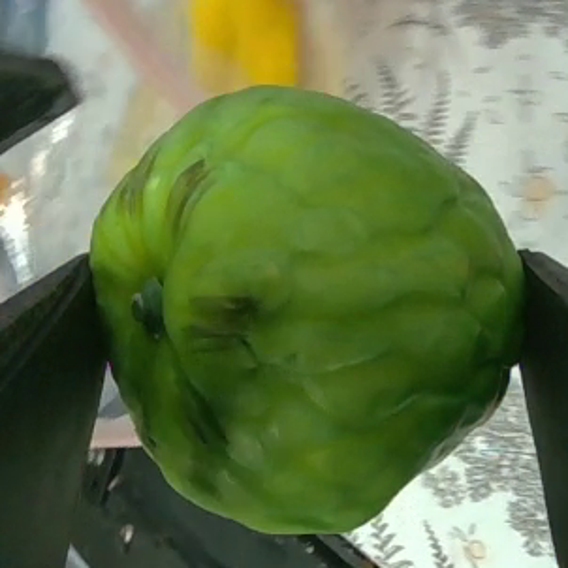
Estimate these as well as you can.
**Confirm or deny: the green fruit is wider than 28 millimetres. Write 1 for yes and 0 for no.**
1

